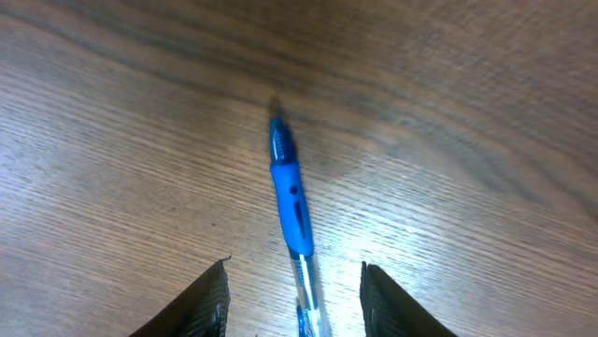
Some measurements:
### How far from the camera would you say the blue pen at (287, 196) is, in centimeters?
Approx. 11.4 centimeters

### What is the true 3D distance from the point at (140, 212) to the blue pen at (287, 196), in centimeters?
Approx. 6.7 centimeters

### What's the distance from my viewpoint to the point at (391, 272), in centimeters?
Approx. 13.6 centimeters

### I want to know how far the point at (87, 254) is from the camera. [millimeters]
Approx. 140 millimeters

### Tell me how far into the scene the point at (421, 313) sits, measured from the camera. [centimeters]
Approx. 6.4 centimeters

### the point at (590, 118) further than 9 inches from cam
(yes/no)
No

